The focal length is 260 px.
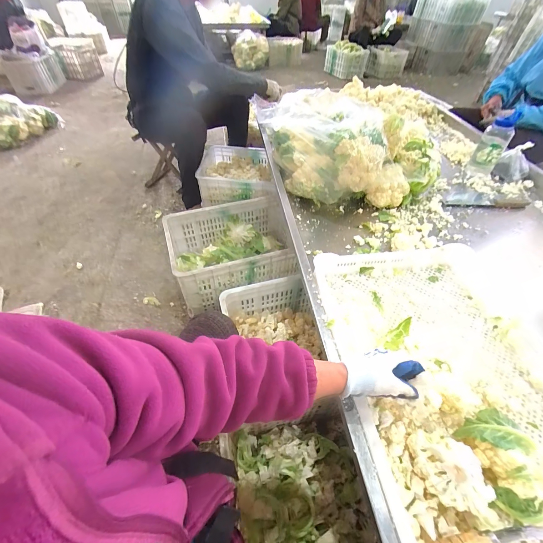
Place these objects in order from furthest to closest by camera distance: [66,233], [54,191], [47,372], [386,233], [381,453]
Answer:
[54,191]
[66,233]
[386,233]
[381,453]
[47,372]

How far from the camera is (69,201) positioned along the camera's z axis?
149.3 centimetres

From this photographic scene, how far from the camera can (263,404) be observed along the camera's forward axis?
1.161 ft

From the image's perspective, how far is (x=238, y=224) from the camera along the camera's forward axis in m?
1.187

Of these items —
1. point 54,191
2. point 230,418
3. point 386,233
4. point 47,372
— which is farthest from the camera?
point 54,191

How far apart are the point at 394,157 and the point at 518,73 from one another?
983 mm

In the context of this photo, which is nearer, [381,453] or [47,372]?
[47,372]

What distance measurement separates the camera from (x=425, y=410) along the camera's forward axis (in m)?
0.437

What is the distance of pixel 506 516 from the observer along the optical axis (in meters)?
0.392

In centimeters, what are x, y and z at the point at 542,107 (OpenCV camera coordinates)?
(112.5, -68.1, 111.9)

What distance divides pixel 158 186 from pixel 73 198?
46.4cm

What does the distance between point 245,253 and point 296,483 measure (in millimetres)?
749

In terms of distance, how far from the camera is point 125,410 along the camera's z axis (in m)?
0.207

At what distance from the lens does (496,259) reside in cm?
74.0

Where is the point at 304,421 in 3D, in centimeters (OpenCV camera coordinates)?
(9.6, 44.8, 78.3)

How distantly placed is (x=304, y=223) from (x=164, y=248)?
0.753 meters

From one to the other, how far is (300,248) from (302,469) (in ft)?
1.825

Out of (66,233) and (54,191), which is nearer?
(66,233)

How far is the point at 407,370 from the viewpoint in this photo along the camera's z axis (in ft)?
1.372

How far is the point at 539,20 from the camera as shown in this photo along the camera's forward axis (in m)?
1.345

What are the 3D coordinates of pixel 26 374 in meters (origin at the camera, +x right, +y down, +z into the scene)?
(-0.149, 0.062, 0.156)

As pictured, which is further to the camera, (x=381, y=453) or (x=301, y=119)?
(x=301, y=119)

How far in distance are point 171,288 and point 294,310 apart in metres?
0.547
